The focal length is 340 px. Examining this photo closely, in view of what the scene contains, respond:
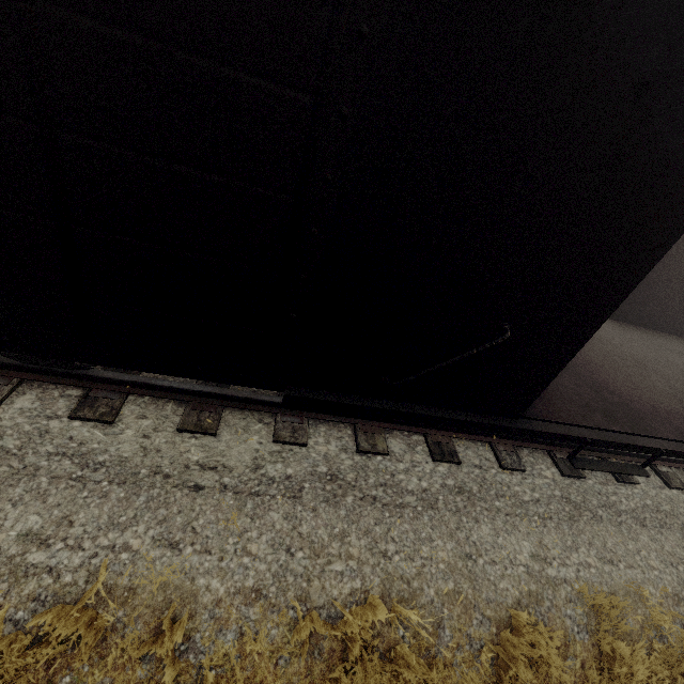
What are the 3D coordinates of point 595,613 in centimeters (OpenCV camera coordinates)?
(277, 297, 374)

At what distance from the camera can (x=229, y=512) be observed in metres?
3.38

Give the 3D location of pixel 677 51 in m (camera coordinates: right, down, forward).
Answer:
(1.72, -1.49, 1.76)

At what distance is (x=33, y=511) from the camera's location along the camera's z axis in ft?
9.62

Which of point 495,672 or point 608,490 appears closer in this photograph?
point 495,672

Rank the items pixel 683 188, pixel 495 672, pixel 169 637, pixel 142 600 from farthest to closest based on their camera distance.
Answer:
pixel 495 672 > pixel 142 600 > pixel 169 637 > pixel 683 188

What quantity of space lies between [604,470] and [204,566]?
13.9 feet

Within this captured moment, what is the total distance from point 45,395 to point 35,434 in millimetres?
488

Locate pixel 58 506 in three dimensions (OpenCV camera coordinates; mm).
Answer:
(-2502, 1447, 3016)

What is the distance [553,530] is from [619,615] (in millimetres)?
934

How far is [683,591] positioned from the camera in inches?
165

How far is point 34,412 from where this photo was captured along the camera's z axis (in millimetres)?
3449

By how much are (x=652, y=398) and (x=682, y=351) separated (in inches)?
129

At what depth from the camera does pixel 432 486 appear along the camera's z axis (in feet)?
13.7

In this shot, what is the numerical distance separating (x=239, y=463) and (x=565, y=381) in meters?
4.20

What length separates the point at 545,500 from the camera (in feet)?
14.9

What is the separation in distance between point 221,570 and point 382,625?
1542mm

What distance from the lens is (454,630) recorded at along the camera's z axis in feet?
10.7

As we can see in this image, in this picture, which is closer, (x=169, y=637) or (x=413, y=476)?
(x=169, y=637)

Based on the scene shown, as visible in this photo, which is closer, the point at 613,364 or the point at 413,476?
the point at 413,476

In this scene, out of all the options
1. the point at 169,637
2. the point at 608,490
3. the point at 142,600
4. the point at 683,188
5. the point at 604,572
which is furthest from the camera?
the point at 608,490

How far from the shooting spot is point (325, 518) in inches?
142

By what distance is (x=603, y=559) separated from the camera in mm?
4184
